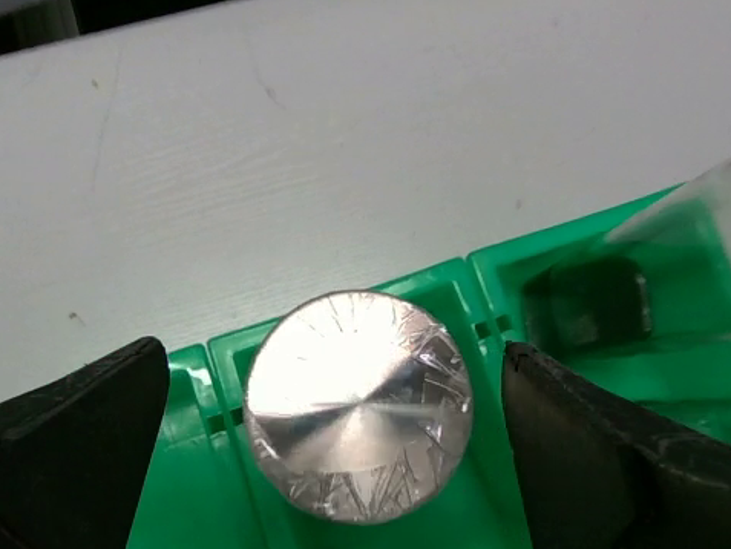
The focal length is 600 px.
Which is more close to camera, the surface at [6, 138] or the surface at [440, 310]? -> the surface at [440, 310]
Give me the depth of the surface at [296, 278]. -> about 13.6 in
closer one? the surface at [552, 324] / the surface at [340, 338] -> the surface at [340, 338]
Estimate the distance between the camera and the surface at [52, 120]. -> about 13.9 in
